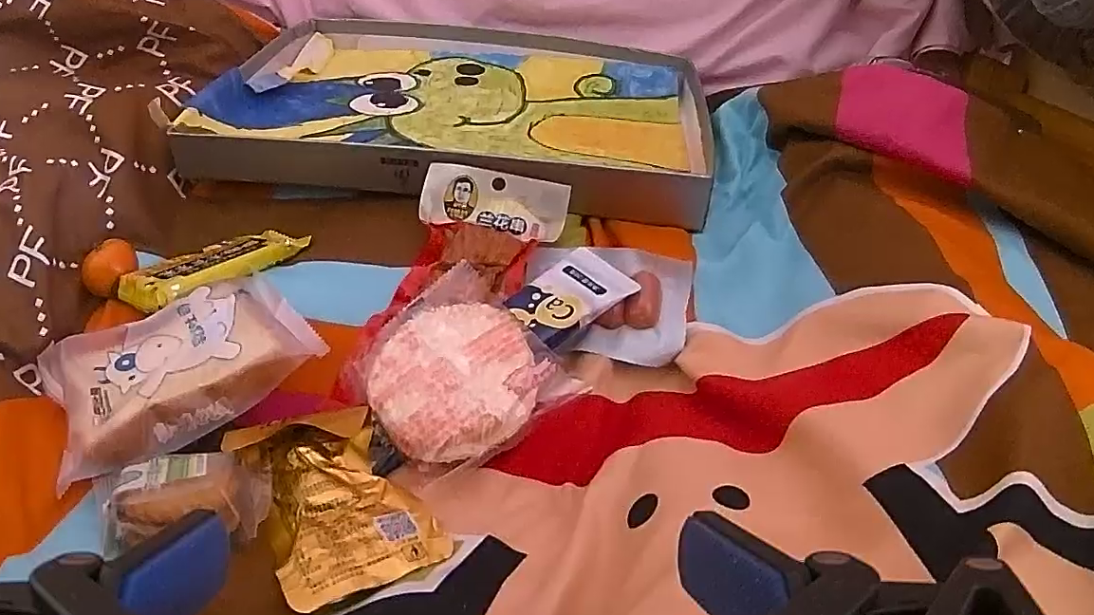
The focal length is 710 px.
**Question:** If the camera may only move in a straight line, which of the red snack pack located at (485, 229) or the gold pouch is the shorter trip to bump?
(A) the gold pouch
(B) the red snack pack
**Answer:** (A) the gold pouch

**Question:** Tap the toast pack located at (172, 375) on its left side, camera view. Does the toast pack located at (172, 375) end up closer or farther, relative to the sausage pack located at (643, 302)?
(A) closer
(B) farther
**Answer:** (A) closer

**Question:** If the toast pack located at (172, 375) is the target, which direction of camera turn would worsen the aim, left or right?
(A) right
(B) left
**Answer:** (A) right

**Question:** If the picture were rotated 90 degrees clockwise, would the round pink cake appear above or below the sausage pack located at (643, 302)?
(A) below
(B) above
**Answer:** (B) above

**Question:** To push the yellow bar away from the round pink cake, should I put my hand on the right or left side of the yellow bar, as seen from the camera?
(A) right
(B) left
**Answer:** (A) right

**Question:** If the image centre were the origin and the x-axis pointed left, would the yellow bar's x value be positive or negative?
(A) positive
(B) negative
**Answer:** (A) positive

